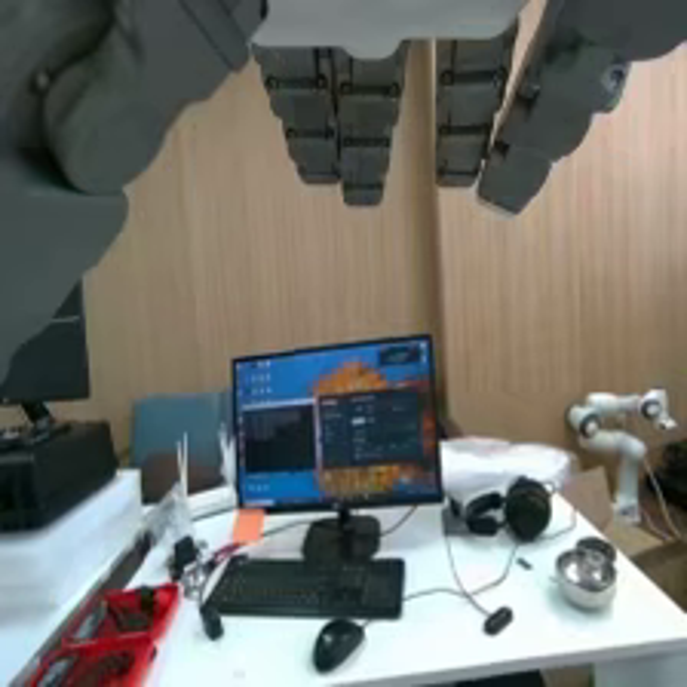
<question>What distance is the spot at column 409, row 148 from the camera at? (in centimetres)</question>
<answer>273.1 cm</answer>
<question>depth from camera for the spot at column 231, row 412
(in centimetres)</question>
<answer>254.4 cm</answer>
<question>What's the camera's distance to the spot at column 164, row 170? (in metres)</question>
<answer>2.708 m</answer>
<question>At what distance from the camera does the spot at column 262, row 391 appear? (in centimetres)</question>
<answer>114.1 cm</answer>
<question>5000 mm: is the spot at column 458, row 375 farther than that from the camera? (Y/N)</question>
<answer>N</answer>
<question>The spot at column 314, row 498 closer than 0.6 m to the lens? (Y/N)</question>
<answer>N</answer>
